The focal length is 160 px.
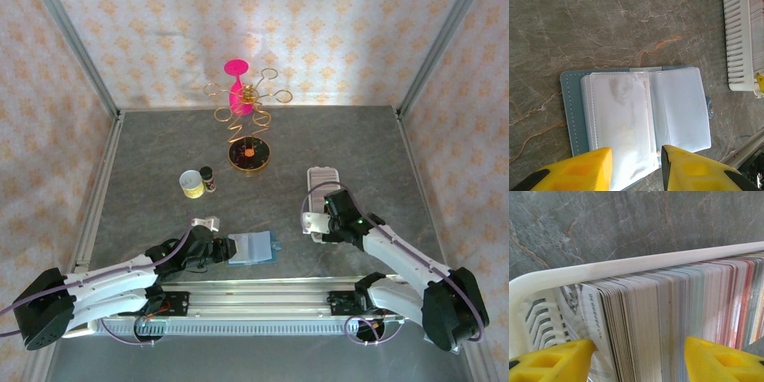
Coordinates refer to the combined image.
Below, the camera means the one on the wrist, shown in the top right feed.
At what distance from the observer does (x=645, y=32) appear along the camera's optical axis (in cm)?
16.2

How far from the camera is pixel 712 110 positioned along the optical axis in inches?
9.56

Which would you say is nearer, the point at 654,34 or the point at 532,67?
the point at 532,67

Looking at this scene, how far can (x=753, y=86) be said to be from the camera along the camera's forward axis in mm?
246

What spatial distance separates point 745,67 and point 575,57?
265mm

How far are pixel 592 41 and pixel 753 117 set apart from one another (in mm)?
402

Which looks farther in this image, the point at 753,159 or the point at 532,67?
the point at 753,159

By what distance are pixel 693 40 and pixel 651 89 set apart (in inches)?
4.76

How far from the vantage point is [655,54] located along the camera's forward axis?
0.555 feet

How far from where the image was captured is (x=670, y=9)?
18.9 cm

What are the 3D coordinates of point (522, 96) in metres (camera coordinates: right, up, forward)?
(-0.069, 0.000, 0.096)

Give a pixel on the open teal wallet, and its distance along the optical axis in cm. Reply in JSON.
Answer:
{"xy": [572, 115], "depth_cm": 10.7}

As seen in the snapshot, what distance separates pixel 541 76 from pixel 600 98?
0.133ft

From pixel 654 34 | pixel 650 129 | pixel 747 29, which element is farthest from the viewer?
pixel 747 29

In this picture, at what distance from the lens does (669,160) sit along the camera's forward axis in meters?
0.072

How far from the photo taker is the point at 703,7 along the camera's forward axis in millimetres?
242

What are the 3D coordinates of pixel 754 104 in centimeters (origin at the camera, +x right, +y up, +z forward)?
(29.1, -2.2, 37.4)

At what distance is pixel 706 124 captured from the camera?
0.175m
